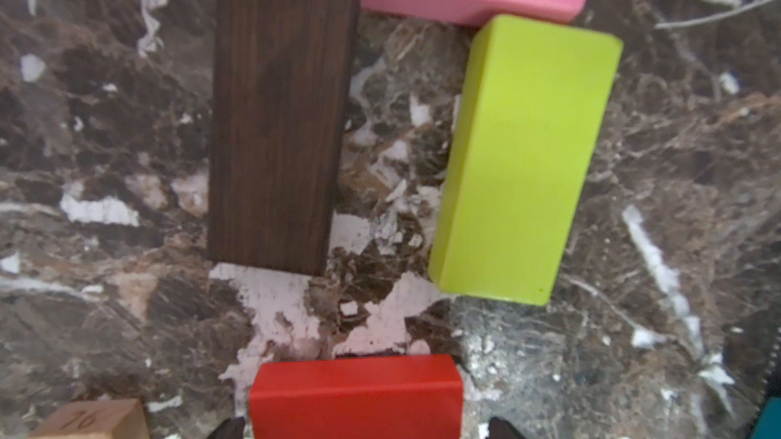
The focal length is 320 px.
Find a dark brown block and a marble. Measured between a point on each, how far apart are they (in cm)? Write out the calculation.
Dark brown block: at (287, 22), depth ≈ 6.7 cm
Marble: at (63, 60), depth ≈ 8.1 cm
Difference across the image ≈ 6.0 cm
Depth difference = 8.1 - 6.7 = 1.4 cm
Distance = √(difference across the image² + depth difference²) = √(6.0² + 1.4²) = 6.2 cm
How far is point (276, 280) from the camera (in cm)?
9.7
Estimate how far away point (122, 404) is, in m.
0.103
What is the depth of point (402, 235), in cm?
9.5
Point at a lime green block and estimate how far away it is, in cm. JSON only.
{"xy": [540, 74], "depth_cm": 7.2}
